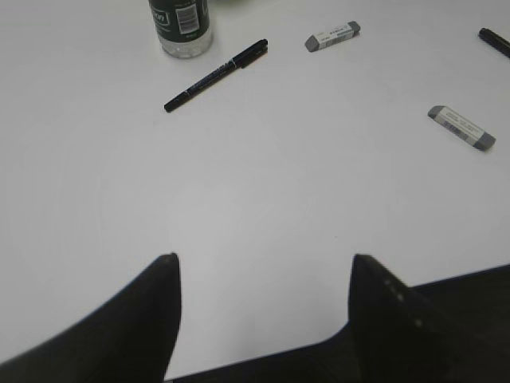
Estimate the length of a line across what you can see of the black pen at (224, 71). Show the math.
Actual span ≈ 13.7 cm
Edges: (167, 110), (267, 44)
Span in the image = √((267 − 167)² + (110 − 44)²) = 120 px
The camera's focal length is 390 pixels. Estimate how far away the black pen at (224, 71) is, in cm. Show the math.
Depth = focal length × actual span / span in the image = 390 × 13.7 / 120 = 44.5 cm
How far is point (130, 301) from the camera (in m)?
0.089
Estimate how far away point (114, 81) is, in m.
0.430
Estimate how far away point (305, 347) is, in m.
0.307
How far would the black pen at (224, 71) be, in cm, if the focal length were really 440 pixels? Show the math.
Depth = focal length × actual span / span in the image = 440 × 13.7 / 120 = 50.2 cm
